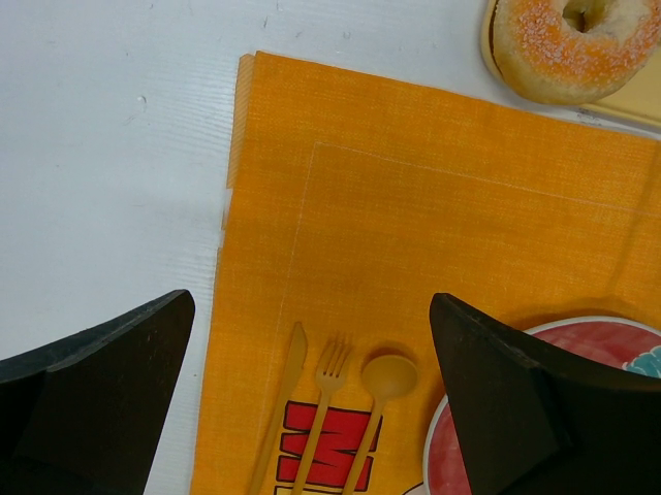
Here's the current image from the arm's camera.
pixel <360, 275> distance from lens (centimeters) = 28
pixel <598, 69> depth value (centimeters) = 21
farther object (pixel <102, 245> | pixel <467, 342>) = pixel <102, 245>
shallower of pixel <544, 336> and pixel <485, 391> = pixel <485, 391>
pixel <187, 168> distance from viewpoint (centimeters) = 27
